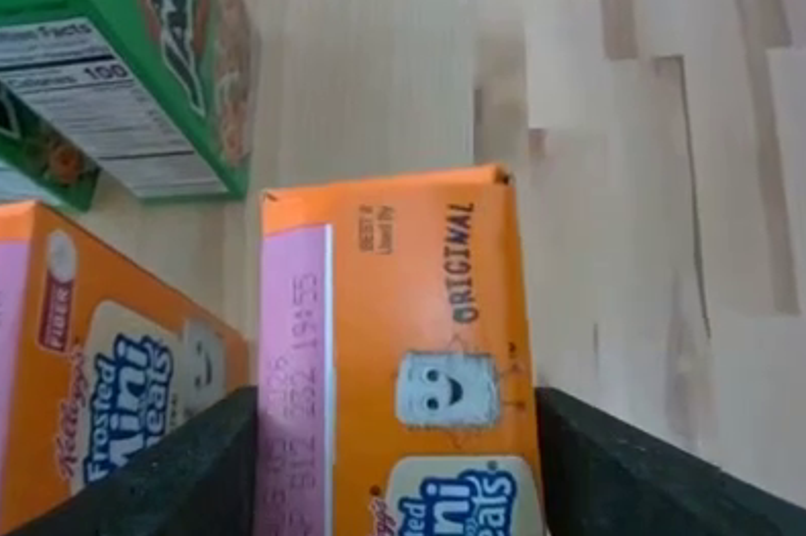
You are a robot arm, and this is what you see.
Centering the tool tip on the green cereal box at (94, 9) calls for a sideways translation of 64 mm to the left.
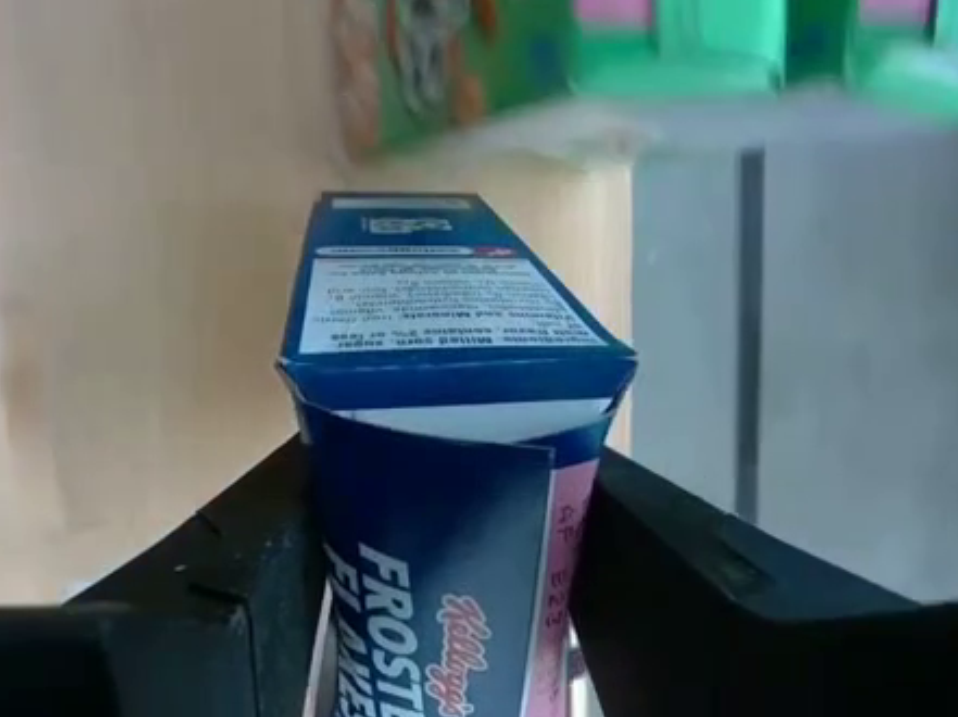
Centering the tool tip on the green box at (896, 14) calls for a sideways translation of 76 mm to the right.
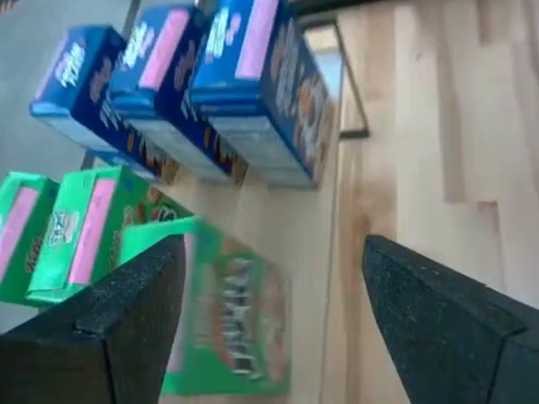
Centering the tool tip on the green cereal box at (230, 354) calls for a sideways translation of 14 mm to the left.
